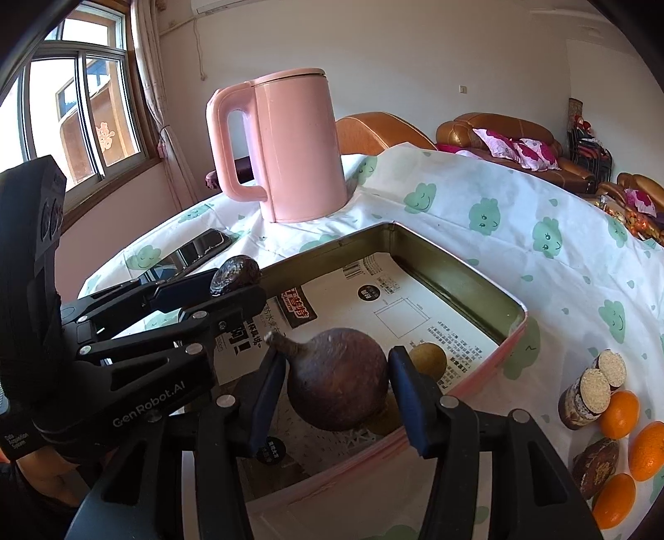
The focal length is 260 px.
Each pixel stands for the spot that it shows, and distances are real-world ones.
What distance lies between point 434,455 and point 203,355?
84mm

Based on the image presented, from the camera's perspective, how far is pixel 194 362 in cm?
7.7

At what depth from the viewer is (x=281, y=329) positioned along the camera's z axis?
7.78 inches

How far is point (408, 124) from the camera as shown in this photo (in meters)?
1.106

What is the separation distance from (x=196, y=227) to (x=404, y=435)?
1.289 ft

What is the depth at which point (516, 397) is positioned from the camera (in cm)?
12.6

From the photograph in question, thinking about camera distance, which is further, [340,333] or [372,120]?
[372,120]

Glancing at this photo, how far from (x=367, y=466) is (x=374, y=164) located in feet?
1.327

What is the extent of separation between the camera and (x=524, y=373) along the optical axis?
0.447 feet

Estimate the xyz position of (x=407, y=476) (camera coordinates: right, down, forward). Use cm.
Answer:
(4.0, 10.4, 10.7)

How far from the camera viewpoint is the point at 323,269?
0.720ft

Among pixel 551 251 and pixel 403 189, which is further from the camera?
pixel 403 189

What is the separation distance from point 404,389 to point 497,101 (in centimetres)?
339.8

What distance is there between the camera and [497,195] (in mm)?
281

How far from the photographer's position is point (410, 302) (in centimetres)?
20.5

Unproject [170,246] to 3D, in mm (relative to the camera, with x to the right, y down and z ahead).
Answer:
(-252, -61, 329)

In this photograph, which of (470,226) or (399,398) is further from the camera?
(470,226)

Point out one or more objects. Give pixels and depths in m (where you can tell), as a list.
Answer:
- window (79, 108)
- pink kettle (291, 146): 0.288 m
